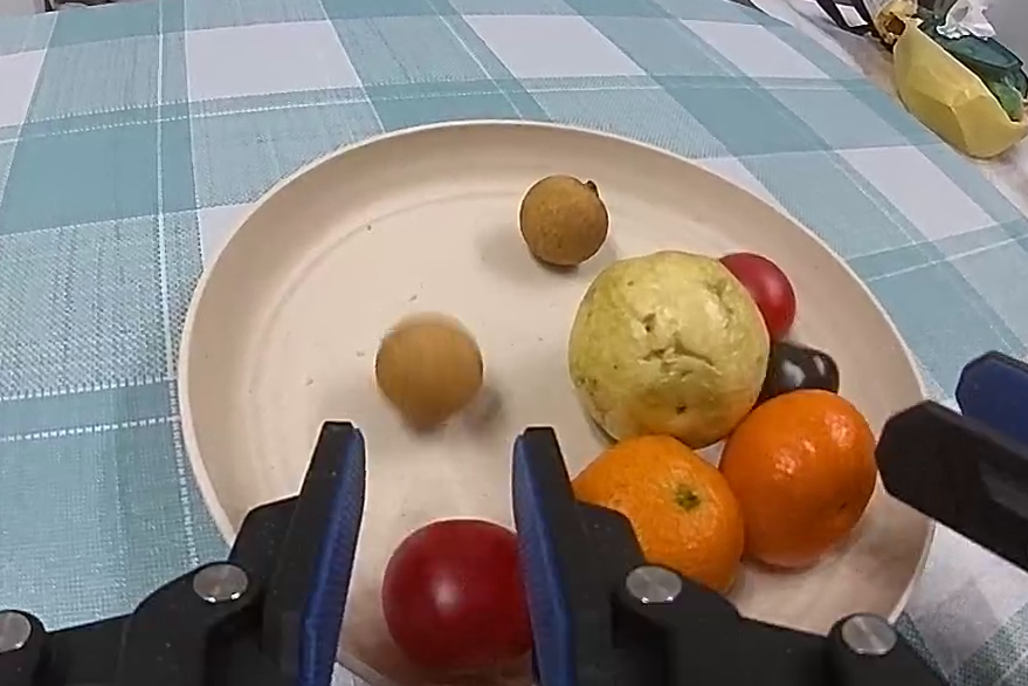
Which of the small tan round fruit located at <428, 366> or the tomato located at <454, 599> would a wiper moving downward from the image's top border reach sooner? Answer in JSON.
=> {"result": "the small tan round fruit"}
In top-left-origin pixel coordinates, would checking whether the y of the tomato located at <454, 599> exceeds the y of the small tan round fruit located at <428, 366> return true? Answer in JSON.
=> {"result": "yes"}
